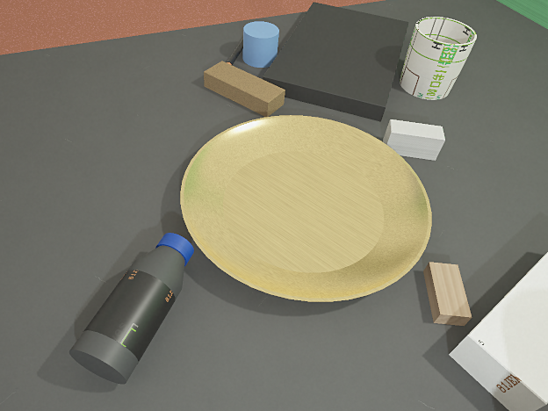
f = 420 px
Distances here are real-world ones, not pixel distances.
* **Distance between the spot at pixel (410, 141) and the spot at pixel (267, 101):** 17.7 centimetres
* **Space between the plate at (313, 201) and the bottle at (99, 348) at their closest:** 0.4 centimetres
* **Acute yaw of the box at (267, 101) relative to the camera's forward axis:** 60 degrees
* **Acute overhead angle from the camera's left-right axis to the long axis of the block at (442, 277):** 86 degrees
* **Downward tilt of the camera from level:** 48 degrees
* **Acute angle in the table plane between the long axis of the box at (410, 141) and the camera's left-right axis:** 8 degrees
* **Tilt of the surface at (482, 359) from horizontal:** 90 degrees
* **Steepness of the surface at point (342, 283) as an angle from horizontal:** 27 degrees
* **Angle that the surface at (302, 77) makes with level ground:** 0 degrees
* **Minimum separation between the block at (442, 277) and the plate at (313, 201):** 1.3 centimetres
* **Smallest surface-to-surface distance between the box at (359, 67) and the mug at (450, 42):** 0.9 centimetres
